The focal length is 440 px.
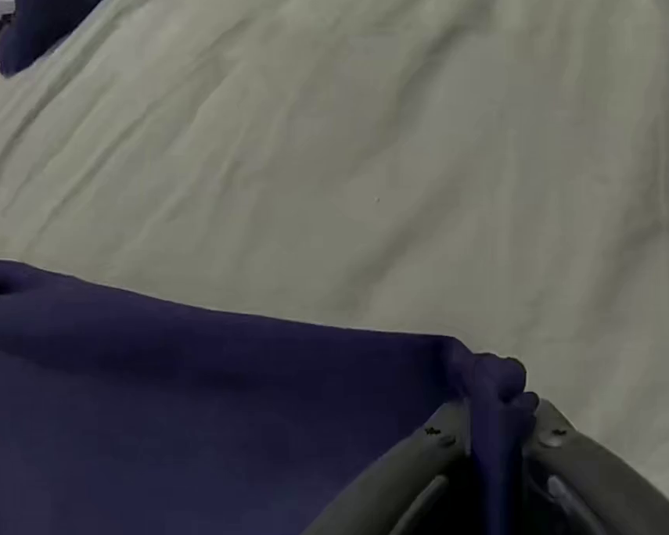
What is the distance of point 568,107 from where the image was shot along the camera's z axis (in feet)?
0.476

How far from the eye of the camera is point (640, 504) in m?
0.055

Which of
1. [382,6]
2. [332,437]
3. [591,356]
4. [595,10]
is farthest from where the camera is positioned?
[382,6]

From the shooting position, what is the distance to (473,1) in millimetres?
205

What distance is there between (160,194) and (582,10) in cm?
22.8

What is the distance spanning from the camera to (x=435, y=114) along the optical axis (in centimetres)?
16.7

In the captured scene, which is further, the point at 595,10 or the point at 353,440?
the point at 595,10

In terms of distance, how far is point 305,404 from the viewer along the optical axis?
127mm

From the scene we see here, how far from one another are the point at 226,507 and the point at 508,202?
12.9cm

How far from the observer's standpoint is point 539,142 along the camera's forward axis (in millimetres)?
142

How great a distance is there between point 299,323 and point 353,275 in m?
0.023

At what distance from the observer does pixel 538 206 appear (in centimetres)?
13.0

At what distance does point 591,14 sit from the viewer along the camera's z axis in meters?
0.171

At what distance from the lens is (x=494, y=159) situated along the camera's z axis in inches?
5.71

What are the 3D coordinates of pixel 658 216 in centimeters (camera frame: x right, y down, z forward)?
(9.9, -1.4, 11.1)

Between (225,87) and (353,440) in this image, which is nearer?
(353,440)

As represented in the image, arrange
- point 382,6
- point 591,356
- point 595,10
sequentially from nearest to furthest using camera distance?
point 591,356 → point 595,10 → point 382,6

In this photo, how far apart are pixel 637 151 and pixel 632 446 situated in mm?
101

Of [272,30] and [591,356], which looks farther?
[272,30]

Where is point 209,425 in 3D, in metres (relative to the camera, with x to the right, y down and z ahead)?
(-0.042, 0.049, 0.137)

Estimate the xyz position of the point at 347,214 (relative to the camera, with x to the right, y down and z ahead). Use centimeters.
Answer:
(0.4, -1.8, 15.6)

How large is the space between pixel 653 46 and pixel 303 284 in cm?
18.4

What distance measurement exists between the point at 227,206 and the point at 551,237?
12.5 cm
